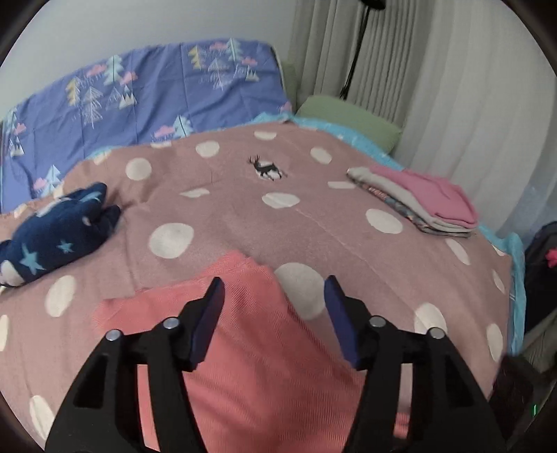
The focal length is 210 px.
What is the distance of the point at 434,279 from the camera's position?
0.808 feet

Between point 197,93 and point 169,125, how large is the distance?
7.72 inches

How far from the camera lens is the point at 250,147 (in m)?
0.583

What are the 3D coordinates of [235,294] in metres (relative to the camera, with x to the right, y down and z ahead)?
(-0.043, 0.071, 0.214)

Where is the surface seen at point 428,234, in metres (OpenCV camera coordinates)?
(0.271, 0.013, 0.314)

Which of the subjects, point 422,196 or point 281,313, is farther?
point 422,196

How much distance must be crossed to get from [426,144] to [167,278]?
1105 millimetres

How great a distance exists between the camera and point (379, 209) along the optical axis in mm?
370

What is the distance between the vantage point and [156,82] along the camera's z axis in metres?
0.651

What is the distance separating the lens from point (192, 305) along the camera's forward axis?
0.088 m

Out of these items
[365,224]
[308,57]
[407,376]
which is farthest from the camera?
[308,57]

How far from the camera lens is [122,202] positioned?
40.1cm

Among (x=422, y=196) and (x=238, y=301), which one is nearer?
(x=238, y=301)

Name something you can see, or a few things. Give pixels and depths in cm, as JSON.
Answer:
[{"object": "coral pink garment", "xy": [251, 335], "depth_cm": 18.7}, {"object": "dotted pink bedspread", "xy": [348, 237], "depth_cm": 30.0}, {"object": "blue quilt", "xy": [139, 91], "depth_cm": 62.2}]

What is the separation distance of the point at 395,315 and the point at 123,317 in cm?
31.4

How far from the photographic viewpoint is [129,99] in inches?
23.91

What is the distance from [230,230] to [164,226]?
0.340ft

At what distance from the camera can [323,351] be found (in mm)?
178
